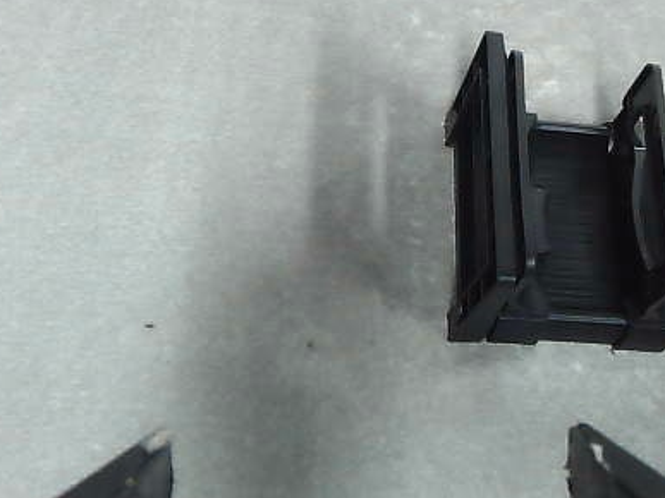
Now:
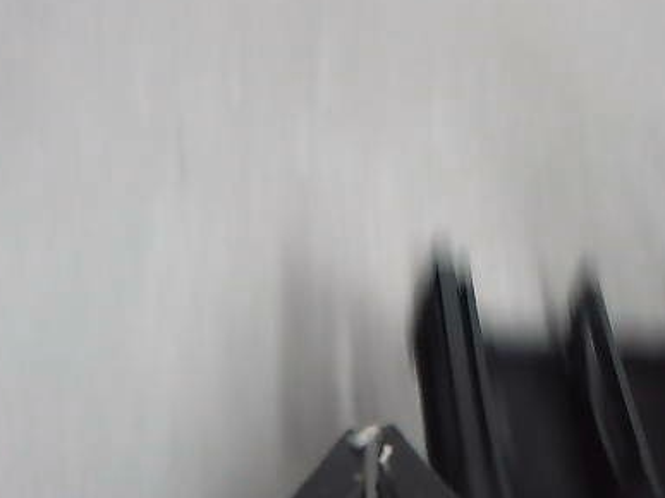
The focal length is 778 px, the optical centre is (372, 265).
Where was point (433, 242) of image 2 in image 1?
[485, 23]
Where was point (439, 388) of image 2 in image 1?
[476, 175]
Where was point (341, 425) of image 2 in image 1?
[375, 206]
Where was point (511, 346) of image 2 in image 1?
[555, 137]
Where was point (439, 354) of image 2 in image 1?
[479, 139]
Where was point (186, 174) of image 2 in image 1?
out of view
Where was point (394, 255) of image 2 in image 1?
[441, 34]
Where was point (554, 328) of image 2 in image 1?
[603, 122]
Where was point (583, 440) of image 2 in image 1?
[618, 235]
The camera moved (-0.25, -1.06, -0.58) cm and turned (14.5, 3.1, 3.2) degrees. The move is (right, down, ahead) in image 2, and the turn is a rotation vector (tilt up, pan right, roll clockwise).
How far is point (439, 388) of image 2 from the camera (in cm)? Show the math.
In image 1: (476, 175)
Lens distortion: small
Corrected for the turn = (476, 175) rotated by (-14.5, -3.1, -3.2) degrees = (434, 368)
Disparity in y = 368 - 388 = -20 px
Pixels from centre = 368 - 265 = 103 px
Depth = (focal length * move down - pixels from centre * move ahead) / disparity = (778 * (-1.06) - 103 * (-0.58)) / (-20) = (-824.68 - (-59.74)) / (-20) = -764.94 / (-20) = 38.2 cm
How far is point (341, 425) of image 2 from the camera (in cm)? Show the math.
In image 1: (375, 206)
Lens distortion: small
Corrected for the turn = (375, 206) rotated by (-14.5, -3.1, -3.2) degrees = (335, 406)
Disparity in y = 406 - 425 = -19 px
Pixels from centre = 406 - 265 = 141 px
Depth = (focal length * move down - pixels from centre * move ahead) / disparity = (778 * (-1.06) - 141 * (-0.58)) / (-19) = (-824.68 - (-81.78)) / (-19) = -742.9 / (-19) = 39.1 cm
